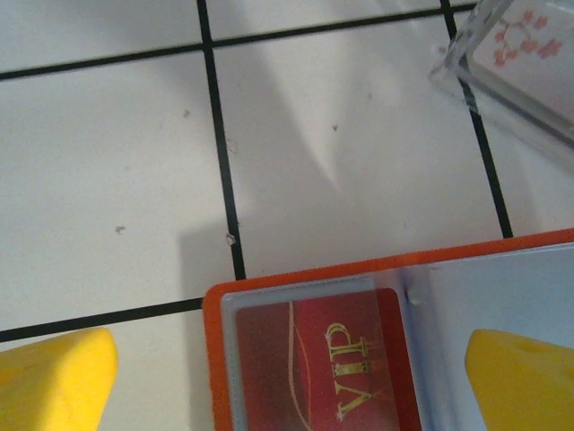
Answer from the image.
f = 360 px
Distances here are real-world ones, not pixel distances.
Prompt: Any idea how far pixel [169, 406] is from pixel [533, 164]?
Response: 160 mm

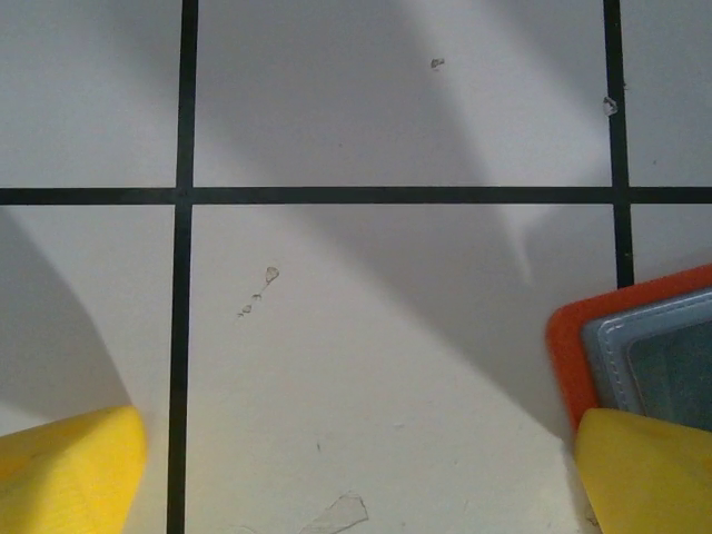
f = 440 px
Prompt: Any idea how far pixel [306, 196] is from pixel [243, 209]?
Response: 15 mm

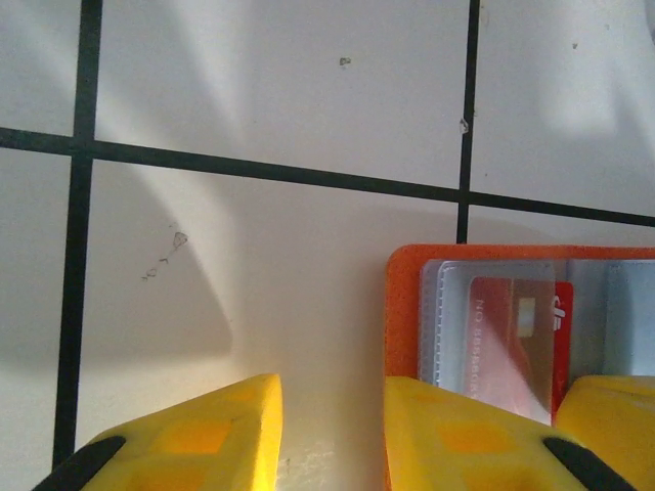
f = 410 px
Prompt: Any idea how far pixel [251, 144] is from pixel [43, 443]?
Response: 78 mm

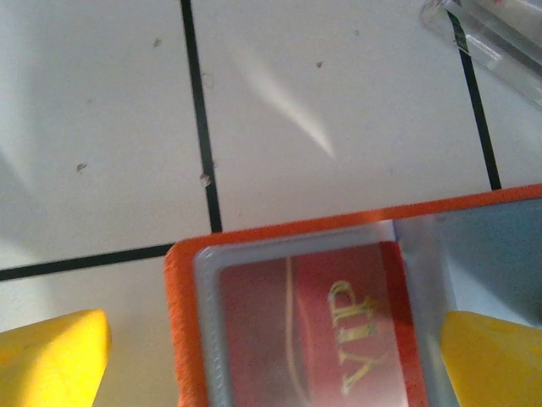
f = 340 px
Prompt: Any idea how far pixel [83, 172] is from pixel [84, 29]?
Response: 51 mm

